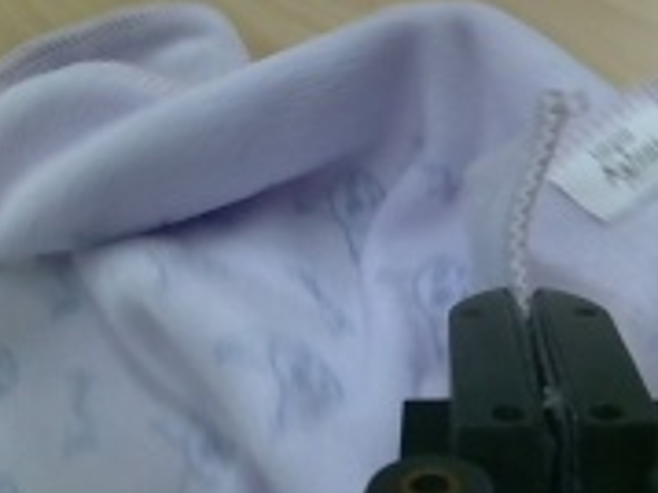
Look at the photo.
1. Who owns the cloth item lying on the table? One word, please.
Unknown
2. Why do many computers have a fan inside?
A fan moves air through the computer to carry heat away from parts such as the processor.
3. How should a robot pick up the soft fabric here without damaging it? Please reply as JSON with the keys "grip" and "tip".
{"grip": "gentle pinch on a fold or seam", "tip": "lift slowly so the cloth doesn't snag or stretch"}
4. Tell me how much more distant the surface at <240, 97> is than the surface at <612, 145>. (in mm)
approximately 29 mm
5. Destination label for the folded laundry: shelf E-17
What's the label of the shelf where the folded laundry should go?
The folded laundry should go to shelf E-17.
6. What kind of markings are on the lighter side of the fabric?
Faint bluish-grey printed motifs
